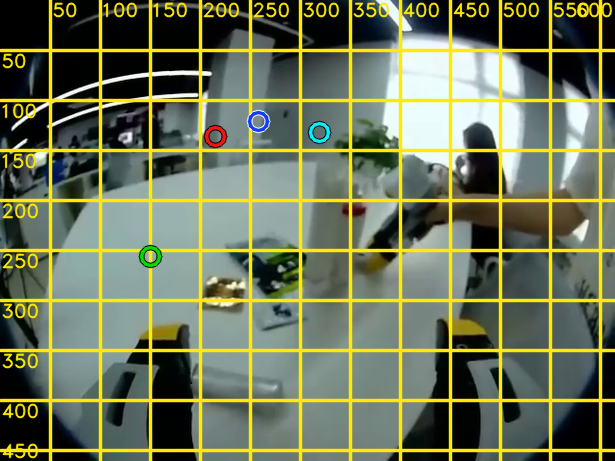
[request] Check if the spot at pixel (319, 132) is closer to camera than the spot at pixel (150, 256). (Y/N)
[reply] N.
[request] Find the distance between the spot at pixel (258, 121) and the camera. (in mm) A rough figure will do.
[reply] Approximately 2752 mm.
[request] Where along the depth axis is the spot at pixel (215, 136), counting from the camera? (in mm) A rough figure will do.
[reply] Approximately 2417 mm.
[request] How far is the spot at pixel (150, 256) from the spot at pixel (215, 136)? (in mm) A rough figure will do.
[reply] Approximately 2719 mm.
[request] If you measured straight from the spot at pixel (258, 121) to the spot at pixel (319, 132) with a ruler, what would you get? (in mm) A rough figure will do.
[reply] Approximately 963 mm.
